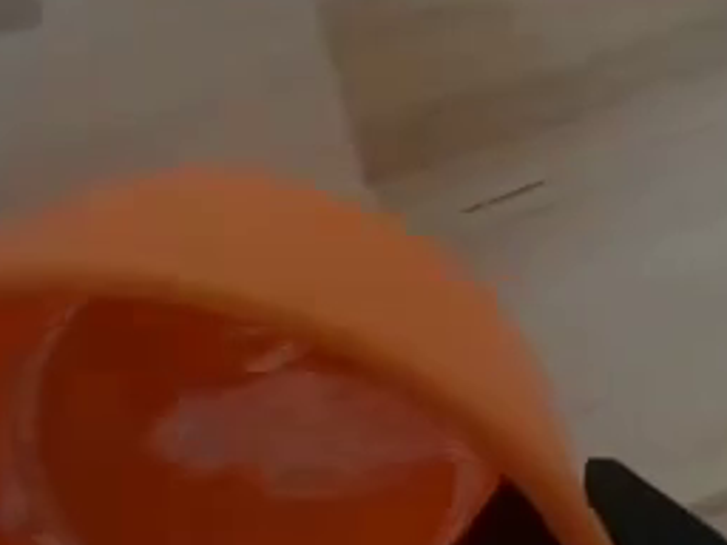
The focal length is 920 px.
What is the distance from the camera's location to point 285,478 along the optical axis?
132mm

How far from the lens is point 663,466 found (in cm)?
14.1

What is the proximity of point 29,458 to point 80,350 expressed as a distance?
1.7 cm

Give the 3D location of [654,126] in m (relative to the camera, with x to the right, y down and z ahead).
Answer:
(0.040, -0.020, 0.124)

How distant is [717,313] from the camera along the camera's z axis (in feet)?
0.438

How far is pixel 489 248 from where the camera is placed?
0.126 meters

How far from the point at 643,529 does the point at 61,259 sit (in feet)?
0.241

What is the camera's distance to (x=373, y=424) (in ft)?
0.427

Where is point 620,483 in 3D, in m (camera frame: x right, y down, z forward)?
(0.027, 0.022, 0.092)

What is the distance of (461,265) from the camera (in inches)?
4.99

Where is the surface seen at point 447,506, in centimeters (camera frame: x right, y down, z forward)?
(1.2, 3.4, 13.2)

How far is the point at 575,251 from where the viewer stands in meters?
0.128

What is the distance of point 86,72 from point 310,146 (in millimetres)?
27

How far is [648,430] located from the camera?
13.8 cm

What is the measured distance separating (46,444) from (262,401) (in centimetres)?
2.9

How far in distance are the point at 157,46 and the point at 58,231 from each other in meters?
0.025

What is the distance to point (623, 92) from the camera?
12.2 centimetres

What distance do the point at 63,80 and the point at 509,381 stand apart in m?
0.067
